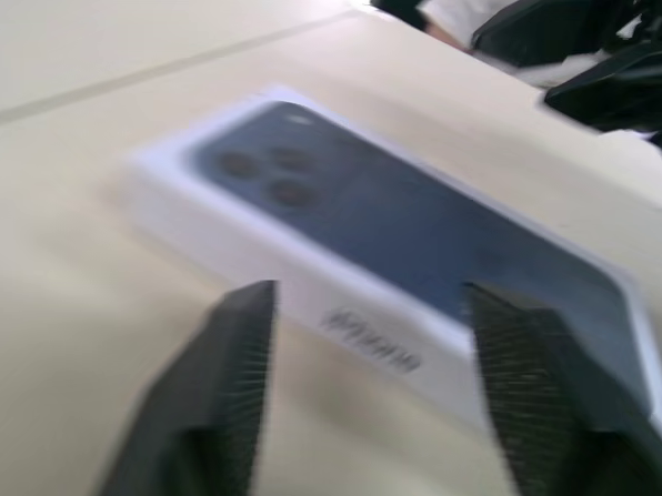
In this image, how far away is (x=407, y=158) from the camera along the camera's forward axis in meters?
0.20

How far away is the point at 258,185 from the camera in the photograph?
0.14m

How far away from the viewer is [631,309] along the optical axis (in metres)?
0.17

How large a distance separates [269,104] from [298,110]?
0.043ft

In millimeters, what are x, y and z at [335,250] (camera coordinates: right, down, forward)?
(2, 1, 133)

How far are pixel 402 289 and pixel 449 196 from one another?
0.238 ft

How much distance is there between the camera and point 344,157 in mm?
180

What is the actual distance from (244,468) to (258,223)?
74 mm

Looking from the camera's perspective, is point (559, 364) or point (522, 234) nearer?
point (559, 364)

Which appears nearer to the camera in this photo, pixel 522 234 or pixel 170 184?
pixel 170 184

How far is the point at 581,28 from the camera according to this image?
194mm

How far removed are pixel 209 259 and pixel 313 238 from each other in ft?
0.12

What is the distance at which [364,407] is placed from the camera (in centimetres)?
12.4

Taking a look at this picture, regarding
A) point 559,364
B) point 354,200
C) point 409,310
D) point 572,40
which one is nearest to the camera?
point 559,364

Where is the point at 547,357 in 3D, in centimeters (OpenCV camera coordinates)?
(3.3, 1.7, 6.7)

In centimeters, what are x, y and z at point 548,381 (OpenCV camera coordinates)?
(3.3, 2.0, 6.6)

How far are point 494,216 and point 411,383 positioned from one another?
0.09 metres

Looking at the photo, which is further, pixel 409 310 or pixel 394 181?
pixel 394 181

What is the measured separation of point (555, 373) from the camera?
65 millimetres

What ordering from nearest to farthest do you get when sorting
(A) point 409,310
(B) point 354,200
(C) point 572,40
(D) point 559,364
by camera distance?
(D) point 559,364 < (A) point 409,310 < (B) point 354,200 < (C) point 572,40

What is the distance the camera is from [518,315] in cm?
7.8

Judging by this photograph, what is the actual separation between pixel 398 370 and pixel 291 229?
54 millimetres

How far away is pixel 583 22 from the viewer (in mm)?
193
